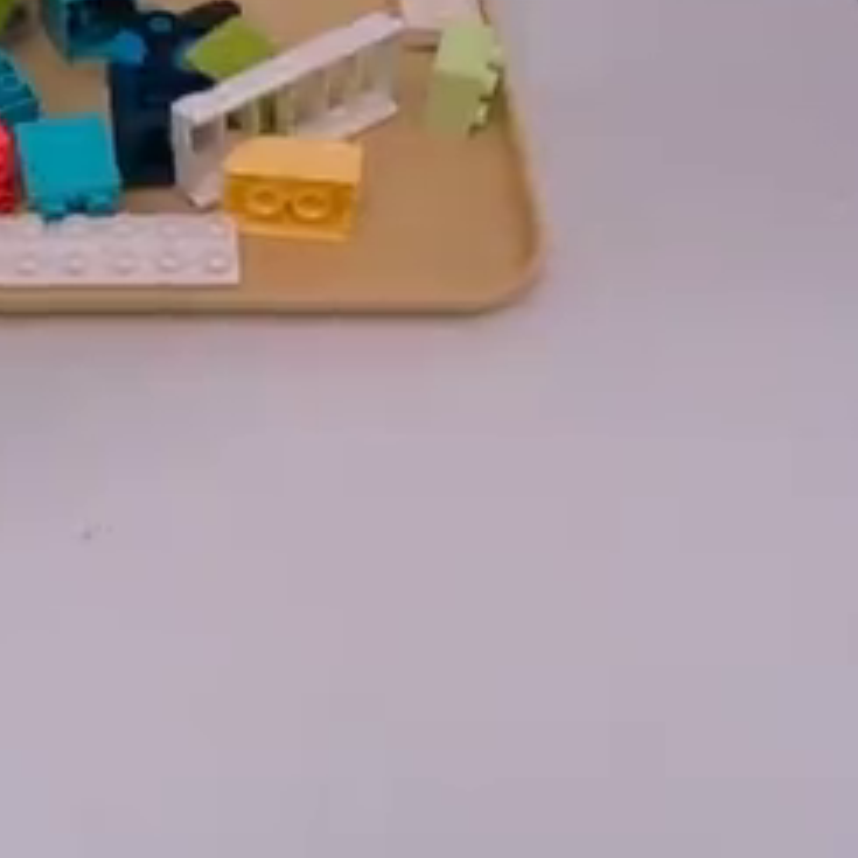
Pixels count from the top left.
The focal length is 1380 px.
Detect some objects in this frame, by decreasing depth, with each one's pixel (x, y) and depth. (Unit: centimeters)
- white toy brick: [337, 85]; 52.5 cm
- light green toy brick: [467, 68]; 51.7 cm
- light green toy brick: [232, 47]; 51.3 cm
- blue toy brick: [141, 99]; 49.2 cm
- yellow toy brick: [295, 187]; 48.3 cm
- blue toy brick: [68, 166]; 47.5 cm

